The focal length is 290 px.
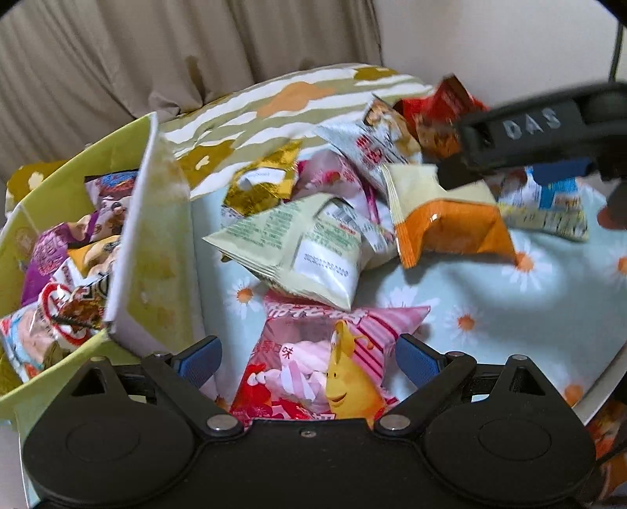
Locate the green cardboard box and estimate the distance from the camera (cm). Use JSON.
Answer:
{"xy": [153, 250], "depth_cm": 15.6}

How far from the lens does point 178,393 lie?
7.1cm

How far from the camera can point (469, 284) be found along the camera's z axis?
0.209 metres

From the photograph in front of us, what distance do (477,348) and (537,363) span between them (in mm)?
54

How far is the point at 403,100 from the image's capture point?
0.246 meters

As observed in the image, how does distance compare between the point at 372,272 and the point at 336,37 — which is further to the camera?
the point at 336,37

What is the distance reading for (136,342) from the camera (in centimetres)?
11.1

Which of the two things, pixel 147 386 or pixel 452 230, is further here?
pixel 452 230

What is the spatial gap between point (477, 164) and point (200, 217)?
29.8 centimetres

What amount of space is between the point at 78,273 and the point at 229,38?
125.7cm

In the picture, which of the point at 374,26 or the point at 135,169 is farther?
the point at 374,26

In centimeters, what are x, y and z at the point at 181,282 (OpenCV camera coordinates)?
(-9.3, 0.7, 19.7)

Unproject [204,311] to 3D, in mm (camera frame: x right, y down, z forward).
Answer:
(-91, 34, 240)

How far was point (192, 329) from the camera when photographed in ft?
0.627

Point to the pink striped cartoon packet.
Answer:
(325, 364)

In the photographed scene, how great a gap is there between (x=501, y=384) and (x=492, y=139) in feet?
0.264

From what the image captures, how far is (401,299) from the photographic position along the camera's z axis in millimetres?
214

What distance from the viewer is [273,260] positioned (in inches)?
6.81

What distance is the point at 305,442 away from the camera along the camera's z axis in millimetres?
55
